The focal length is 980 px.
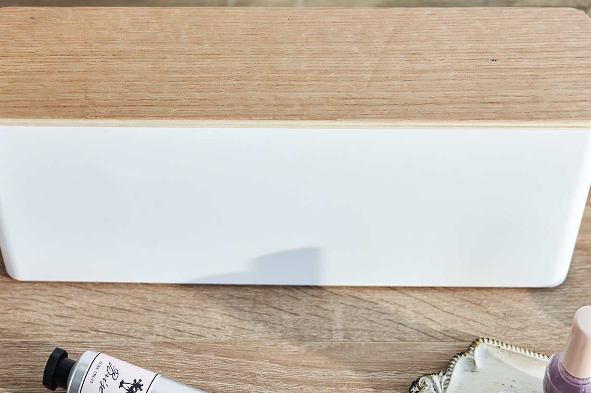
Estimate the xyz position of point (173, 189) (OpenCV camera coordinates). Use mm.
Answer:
(-80, -5, 642)

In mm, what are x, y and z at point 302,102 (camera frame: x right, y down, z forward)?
(5, -59, 608)

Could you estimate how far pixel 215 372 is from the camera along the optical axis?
25.8 inches

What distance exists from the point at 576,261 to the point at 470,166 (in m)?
0.15

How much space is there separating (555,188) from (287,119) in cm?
18

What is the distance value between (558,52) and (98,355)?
0.36 m

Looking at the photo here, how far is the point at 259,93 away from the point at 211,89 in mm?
31

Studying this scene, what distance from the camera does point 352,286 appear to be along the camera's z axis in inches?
27.8

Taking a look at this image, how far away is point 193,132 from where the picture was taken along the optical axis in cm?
61

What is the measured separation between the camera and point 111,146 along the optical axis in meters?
0.62

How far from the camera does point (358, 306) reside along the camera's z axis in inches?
27.3

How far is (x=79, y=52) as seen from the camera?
640 mm

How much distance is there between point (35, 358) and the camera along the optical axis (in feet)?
2.19

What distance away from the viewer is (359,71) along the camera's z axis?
625 mm

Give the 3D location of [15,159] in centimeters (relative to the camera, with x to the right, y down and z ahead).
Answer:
(-18, -2, 63)

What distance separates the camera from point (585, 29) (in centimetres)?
65

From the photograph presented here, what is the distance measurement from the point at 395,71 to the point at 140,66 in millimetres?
164

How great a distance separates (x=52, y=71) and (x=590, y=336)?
37 centimetres
